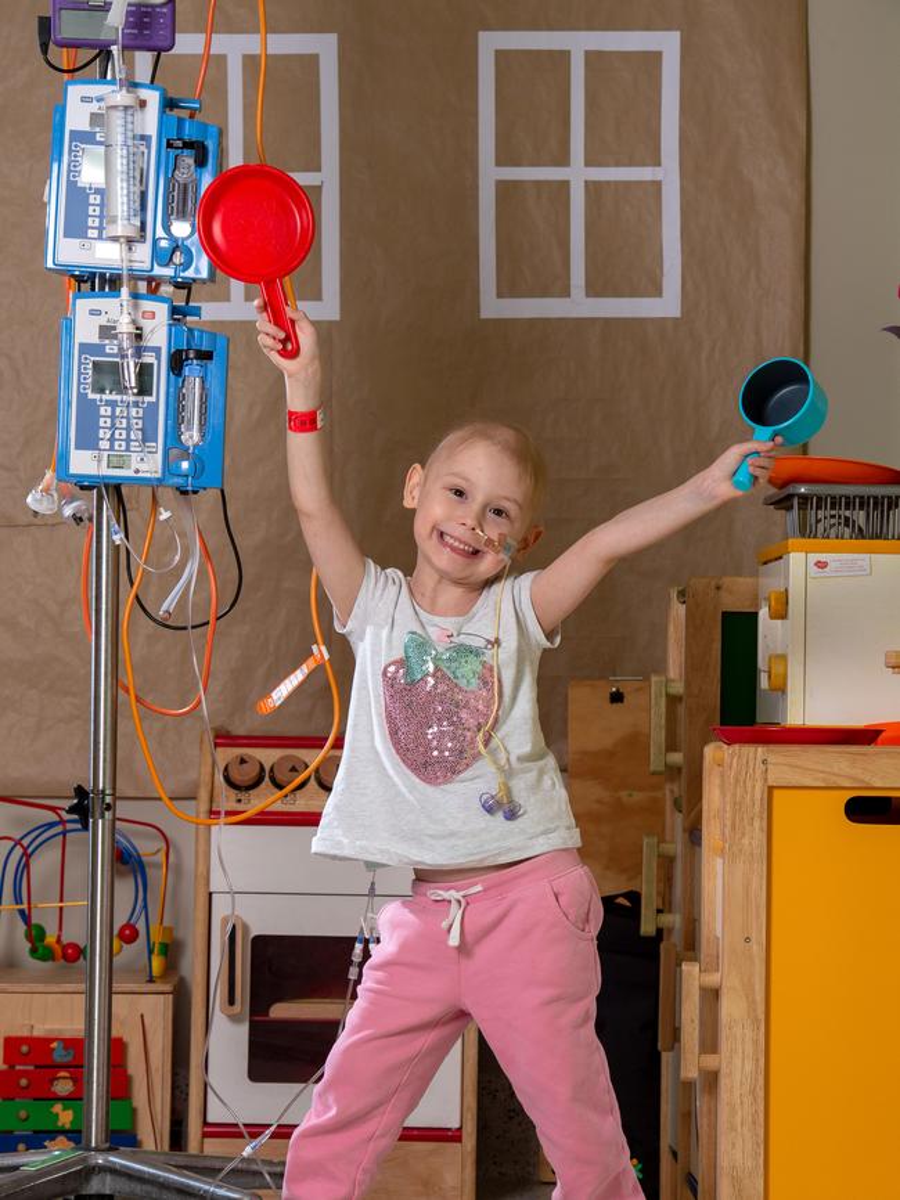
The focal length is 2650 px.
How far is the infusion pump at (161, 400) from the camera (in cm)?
283.4
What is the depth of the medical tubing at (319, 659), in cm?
297.0
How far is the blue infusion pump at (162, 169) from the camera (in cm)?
282.6
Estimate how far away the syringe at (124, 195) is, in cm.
281.1
